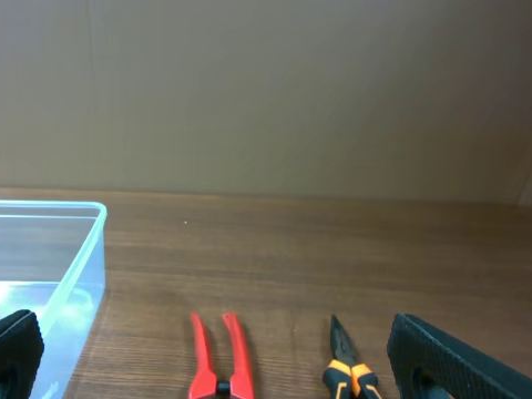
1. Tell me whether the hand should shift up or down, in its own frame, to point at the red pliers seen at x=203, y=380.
down
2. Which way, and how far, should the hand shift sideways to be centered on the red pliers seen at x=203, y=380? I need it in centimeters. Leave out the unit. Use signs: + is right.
-1.1
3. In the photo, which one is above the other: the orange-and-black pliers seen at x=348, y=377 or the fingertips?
the fingertips
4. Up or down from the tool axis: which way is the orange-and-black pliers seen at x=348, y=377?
down
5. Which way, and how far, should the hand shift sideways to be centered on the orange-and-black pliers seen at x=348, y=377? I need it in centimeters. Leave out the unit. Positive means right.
10.3
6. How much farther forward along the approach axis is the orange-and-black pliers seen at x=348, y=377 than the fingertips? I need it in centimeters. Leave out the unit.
12.5
